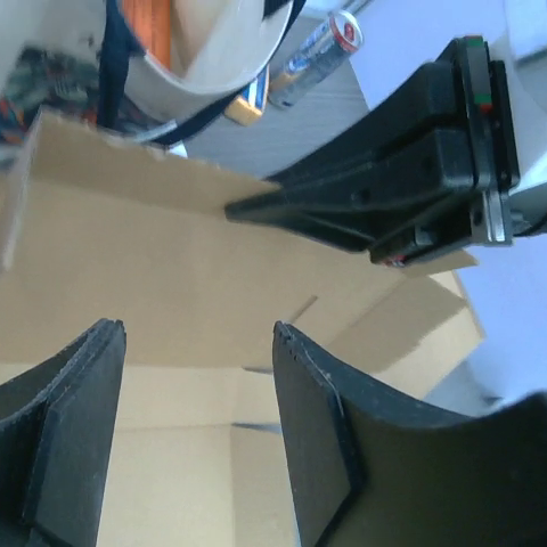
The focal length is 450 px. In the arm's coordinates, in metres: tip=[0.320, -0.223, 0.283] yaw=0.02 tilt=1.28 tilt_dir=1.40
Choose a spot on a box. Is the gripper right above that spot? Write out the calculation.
Box: pixel (100, 227)
Spot straight below the gripper: (23, 393)
Gap right in the image ≈ -0.004 m
Gap up in the image ≈ 0.076 m
Image right, in the arm's axes = (cos(yaw), sin(yaw)) = (cos(0.02), sin(0.02)) = (1.000, 0.020)
Image up, in the arm's axes = (-sin(yaw), cos(yaw)) = (-0.020, 1.000)
Move = gap right × image right + gap up × image up = -0.004 × (1.000, 0.020) + 0.076 × (-0.020, 1.000) = (-0.006, 0.076) m
New position = tip + move = (0.320, -0.223) + (-0.006, 0.076) = (0.314, -0.147) m
Length of the move = √((-0.006)² + 0.076²) = 0.076 m
Lined up (within 0.02 m)? 0.076 ≥ 0.02, so no
